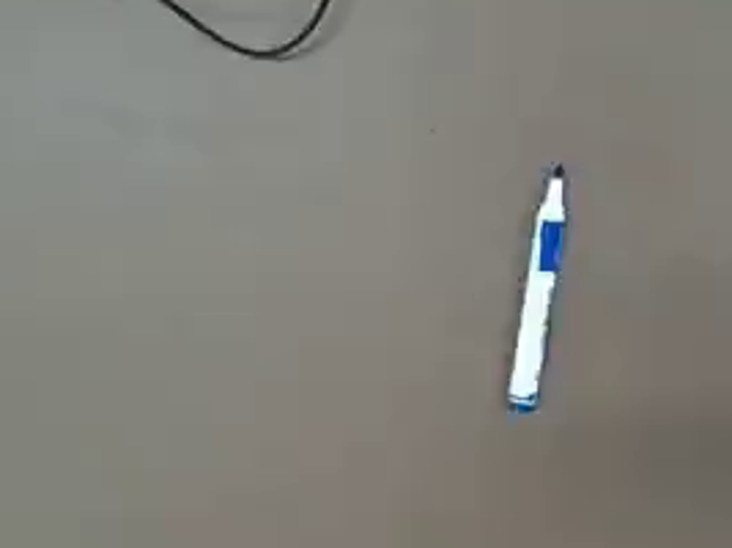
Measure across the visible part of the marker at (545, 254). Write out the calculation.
Actual size ≈ 13.9 cm
Edge pixels: (520, 412), (559, 168)
Size in the image = √((559 − 520)² + (412 − 168)²) = 247 px
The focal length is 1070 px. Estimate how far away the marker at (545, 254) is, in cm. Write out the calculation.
Distance = focal length × actual size / size in the image = 1070 × 13.9 / 247 = 60.2 cm
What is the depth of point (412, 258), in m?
0.60
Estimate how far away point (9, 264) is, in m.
0.60
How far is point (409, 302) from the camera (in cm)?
60.3
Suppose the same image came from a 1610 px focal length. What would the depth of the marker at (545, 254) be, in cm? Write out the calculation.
Distance = focal length × actual size / size in the image = 1610 × 13.9 / 247 = 90.6 cm
